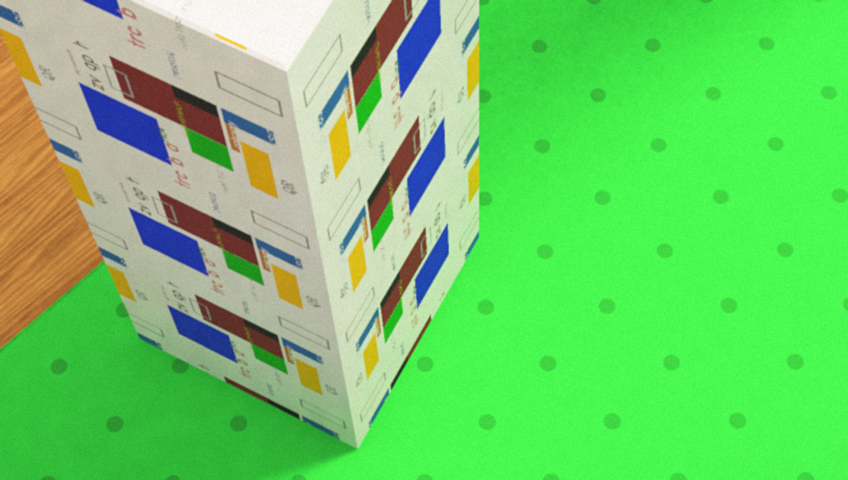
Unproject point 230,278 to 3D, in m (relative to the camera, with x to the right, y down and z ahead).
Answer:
(-0.047, 0.009, 0.435)

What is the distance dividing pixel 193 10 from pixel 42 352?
8.87 inches

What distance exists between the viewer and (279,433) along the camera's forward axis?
0.513m

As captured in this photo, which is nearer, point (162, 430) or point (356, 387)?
point (356, 387)

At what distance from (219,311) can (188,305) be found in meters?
0.013

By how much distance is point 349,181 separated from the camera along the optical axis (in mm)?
386

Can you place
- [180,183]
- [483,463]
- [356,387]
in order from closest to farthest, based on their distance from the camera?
[180,183], [356,387], [483,463]

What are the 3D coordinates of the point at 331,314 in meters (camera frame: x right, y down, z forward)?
(-0.022, 0.017, 0.421)

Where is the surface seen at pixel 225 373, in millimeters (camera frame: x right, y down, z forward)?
(-56, 38, 511)

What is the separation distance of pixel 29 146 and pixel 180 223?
3.777ft

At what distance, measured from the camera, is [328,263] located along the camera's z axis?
15.68 inches

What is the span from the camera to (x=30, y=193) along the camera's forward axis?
1514 millimetres

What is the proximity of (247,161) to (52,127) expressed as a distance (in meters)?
0.064

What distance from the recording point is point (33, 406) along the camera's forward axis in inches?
20.40

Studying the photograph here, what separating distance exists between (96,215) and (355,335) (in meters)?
0.071

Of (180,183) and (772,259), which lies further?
(772,259)

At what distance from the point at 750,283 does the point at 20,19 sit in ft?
0.822

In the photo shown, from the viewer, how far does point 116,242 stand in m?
0.457

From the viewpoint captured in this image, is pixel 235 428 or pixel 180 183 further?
pixel 235 428

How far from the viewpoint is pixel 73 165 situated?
422mm

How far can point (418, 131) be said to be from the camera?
1.378ft

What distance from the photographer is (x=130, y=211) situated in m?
0.430

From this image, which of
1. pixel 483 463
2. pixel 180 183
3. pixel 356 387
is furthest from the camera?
pixel 483 463
